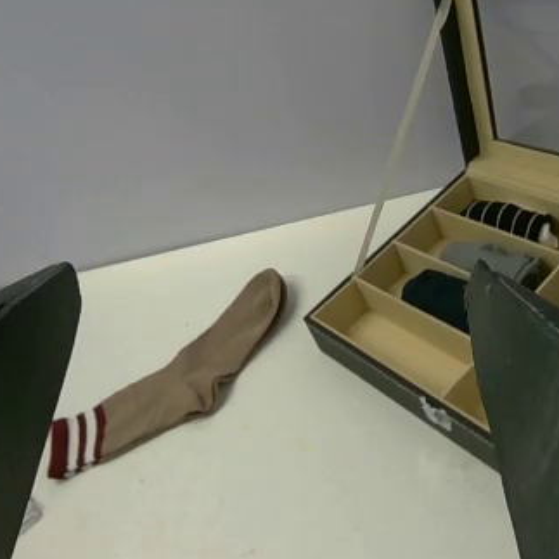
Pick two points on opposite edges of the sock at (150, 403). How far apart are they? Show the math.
Actual size ≈ 28.6 cm
Edge pixels: (50, 476), (283, 308)
Size in pixels = √((283 − 50)² + (476 − 308)²) = 287 px
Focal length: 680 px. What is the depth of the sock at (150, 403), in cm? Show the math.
Depth = focal length × actual size ÷ size in pixels = 680 × 28.6 ÷ 287 = 67.8 cm
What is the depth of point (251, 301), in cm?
75.6
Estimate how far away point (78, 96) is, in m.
0.78
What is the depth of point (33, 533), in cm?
63.1
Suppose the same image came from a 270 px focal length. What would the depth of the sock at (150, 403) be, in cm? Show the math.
Depth = focal length × actual size ÷ size in pixels = 270 × 28.6 ÷ 287 = 26.9 cm
